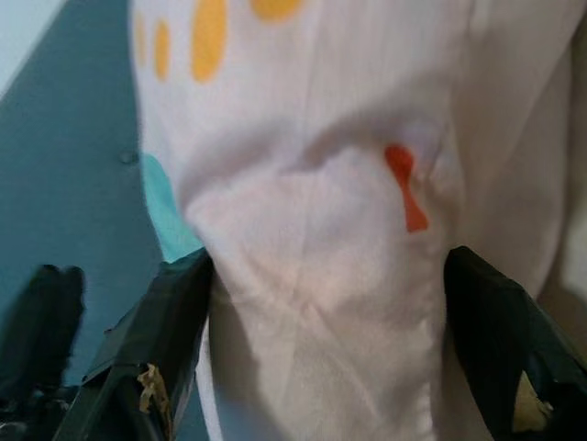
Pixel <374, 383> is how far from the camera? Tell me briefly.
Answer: Roughly 3.0 inches from the viewpoint.
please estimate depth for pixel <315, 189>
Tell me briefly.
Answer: 2.9 inches, roughly.
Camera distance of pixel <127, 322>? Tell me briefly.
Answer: Around 2.9 inches.
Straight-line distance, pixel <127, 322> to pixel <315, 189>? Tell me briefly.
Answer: 1.8 inches
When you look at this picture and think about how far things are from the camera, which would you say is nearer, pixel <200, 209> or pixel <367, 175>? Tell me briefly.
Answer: That's pixel <367, 175>.
